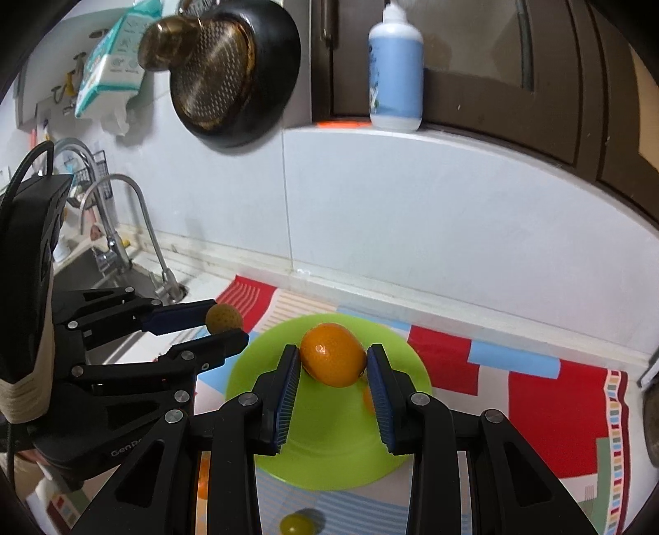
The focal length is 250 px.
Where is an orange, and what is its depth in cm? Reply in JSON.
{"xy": [333, 355], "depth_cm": 11.4}
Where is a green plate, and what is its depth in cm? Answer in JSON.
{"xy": [333, 448], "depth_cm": 20.5}
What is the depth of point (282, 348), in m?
0.297
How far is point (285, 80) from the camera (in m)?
0.206
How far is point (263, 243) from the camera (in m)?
0.375
